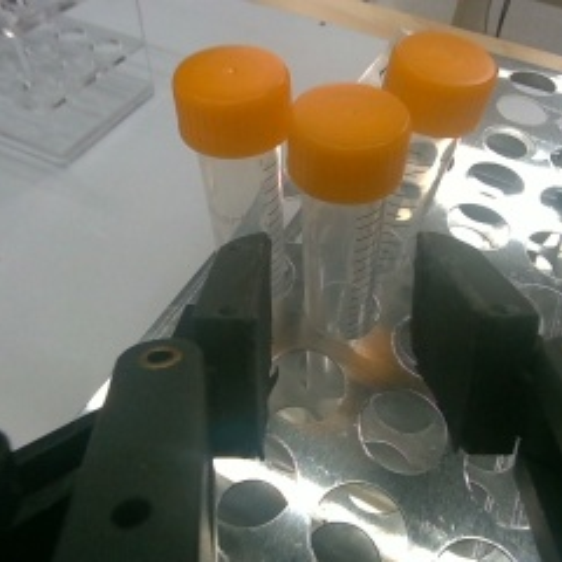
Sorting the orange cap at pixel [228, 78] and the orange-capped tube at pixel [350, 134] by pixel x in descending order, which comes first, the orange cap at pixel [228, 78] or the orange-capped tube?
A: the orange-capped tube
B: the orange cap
A: the orange-capped tube
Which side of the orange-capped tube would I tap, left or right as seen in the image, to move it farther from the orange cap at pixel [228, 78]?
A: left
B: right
A: left
